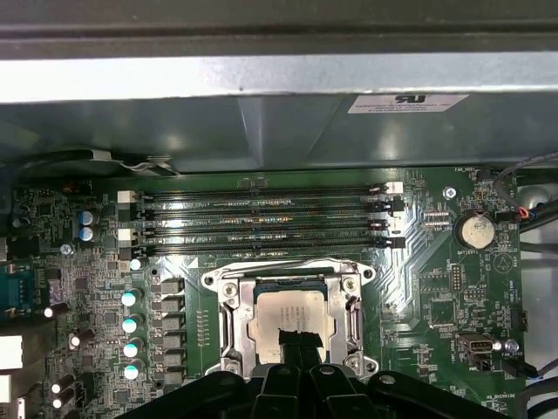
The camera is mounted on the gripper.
I'm about to grab the coin battery at pixel [475, 232]. How wide is it? [centimetres] 2.5 cm.
How far does the metal-framed socket at pixel [228, 319] lie from the point of view of this shot? [centimetres] 20.2 cm.
Looking at this photo, what's the depth of the cpu at pixel [291, 312]? [centimetres] 20.0 cm.
Could you estimate how far the coin battery at pixel [475, 232] is from the camera? [centimetres] 20.7 cm.
